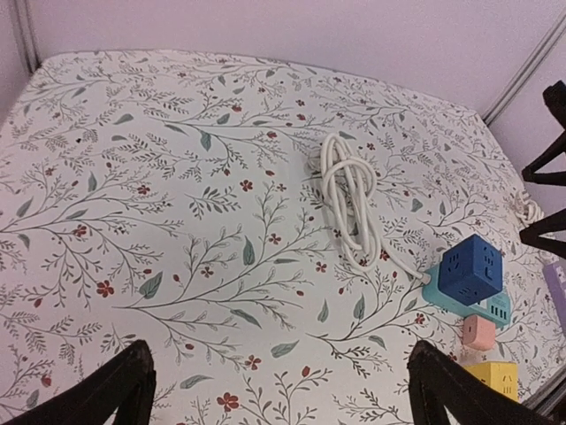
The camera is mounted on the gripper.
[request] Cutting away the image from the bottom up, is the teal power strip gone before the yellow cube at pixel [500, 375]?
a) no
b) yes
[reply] a
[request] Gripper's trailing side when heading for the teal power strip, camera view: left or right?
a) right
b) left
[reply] b
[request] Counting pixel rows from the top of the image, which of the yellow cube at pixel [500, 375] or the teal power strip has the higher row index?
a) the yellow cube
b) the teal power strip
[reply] a
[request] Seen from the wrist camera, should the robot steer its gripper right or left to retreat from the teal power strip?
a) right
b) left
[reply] b
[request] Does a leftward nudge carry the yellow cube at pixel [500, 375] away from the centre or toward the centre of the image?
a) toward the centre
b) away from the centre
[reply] a
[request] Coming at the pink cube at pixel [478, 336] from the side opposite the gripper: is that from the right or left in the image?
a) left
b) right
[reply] b
